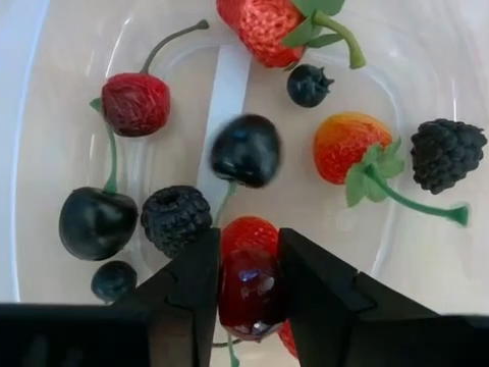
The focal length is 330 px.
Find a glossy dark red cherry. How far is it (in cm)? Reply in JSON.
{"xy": [252, 285], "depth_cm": 8.2}
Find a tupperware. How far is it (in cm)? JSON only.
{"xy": [57, 44], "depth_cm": 12.2}
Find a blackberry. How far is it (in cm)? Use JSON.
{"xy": [449, 142], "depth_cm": 11.2}
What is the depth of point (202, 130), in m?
0.13
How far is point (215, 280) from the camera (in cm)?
8.1
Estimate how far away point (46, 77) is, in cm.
12.2
